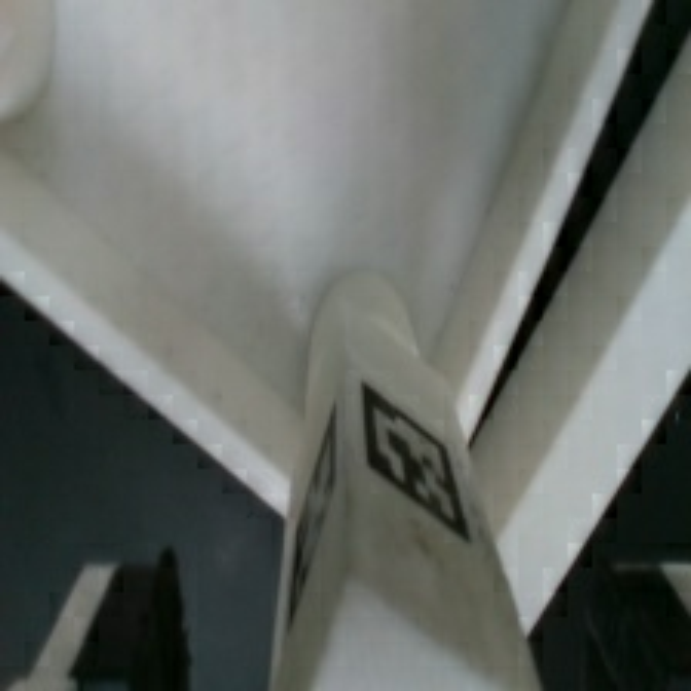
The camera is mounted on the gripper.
What's the z-distance of pixel (532, 538) from the camera?
A: 13.9 cm B: 65.5 cm C: 30.1 cm D: 142.4 cm
A
please estimate depth for pixel (482, 643)
A: 1.6 cm B: 6.8 cm C: 0.8 cm D: 3.3 cm
B
Is pixel (235, 646) further away from the camera than pixel (161, 655)?
A: No B: Yes
B
Tell me the distance from the camera to pixel (436, 263).
A: 26.8 cm B: 87.0 cm C: 48.3 cm D: 14.9 cm
D
How far off is pixel (624, 248) from whoever took this picture?
A: 28.6 cm B: 13.7 cm
B
Estimate the distance between the camera and pixel (621, 134).
A: 14.6 cm B: 23.6 cm C: 38.3 cm D: 9.0 cm
A
